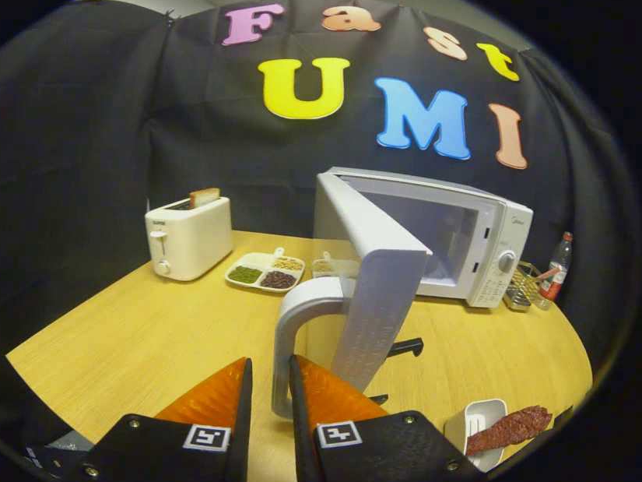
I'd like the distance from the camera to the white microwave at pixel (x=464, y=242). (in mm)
Its depth is about 442 millimetres.
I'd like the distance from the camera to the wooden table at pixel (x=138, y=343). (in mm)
Its depth is about 277 millimetres.
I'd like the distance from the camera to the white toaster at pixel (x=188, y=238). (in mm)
Its depth is about 436 millimetres.
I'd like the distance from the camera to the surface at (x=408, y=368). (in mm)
Its depth is about 296 millimetres.
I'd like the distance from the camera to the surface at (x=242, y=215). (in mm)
Its depth is about 846 millimetres.
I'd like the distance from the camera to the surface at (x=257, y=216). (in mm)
Its depth is about 847 millimetres.
